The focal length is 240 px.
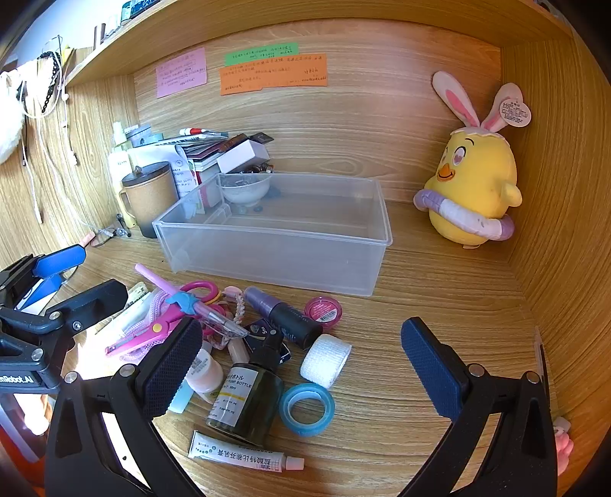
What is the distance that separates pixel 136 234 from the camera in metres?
0.37

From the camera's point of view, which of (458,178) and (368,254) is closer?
(368,254)

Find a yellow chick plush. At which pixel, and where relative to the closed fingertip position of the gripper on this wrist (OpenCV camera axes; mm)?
(474, 191), offset (212, -113, 97)

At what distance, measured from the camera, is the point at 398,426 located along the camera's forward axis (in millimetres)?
130

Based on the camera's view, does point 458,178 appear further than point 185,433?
Yes

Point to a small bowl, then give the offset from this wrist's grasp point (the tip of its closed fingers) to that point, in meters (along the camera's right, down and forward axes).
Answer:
[244, 191], offset (-0.092, -0.137, 0.239)

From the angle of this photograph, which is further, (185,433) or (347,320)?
(347,320)

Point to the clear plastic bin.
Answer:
(275, 263)

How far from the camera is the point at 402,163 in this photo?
0.37m

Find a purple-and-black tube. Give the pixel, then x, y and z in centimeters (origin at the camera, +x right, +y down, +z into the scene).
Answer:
(282, 315), at (-1.6, 5.2, 19.7)

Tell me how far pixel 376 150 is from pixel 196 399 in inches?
17.06

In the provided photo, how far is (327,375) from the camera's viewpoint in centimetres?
14.5

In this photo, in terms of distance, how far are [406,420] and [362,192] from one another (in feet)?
0.94

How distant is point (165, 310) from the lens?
0.19m

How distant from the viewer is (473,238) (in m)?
0.25

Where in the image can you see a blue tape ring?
[307,409]

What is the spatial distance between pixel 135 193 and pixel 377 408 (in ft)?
1.34

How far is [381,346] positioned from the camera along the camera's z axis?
19.1 centimetres

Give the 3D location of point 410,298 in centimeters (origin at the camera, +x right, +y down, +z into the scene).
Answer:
(11.8, 4.8, 23.2)

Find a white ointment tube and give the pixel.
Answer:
[244, 455]

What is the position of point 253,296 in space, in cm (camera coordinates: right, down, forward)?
(-4.6, 4.2, 22.3)

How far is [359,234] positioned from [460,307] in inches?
6.82

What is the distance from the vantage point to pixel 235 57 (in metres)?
0.31
